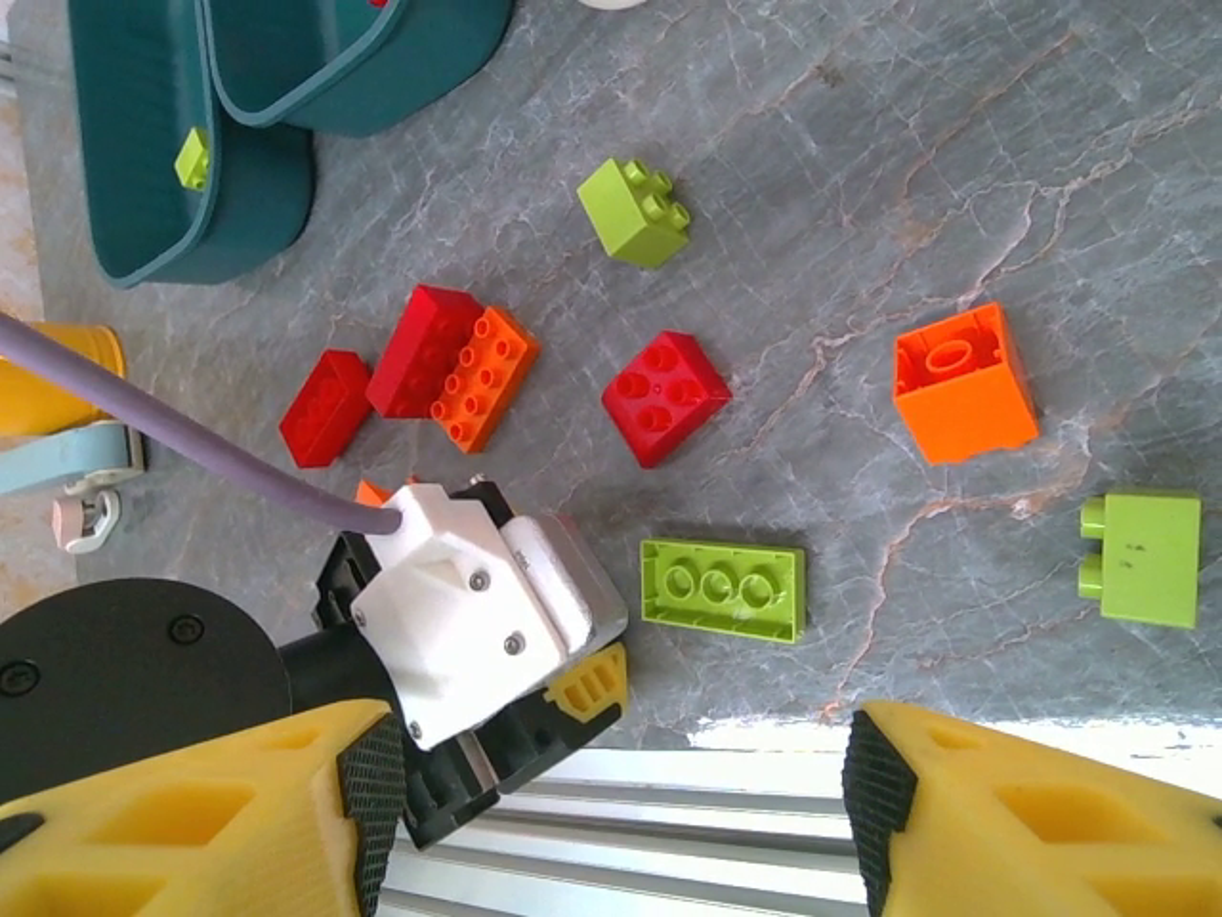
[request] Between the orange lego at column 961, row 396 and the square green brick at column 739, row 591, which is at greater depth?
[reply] It's the square green brick.
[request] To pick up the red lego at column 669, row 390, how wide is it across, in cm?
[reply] 4.3 centimetres or so.
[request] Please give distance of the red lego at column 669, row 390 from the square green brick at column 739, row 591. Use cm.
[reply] 7.7 centimetres or so.
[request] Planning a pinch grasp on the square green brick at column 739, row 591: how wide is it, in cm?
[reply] Best guess: 3.3 centimetres.
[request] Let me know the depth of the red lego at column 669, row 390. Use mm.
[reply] Its depth is about 273 millimetres.
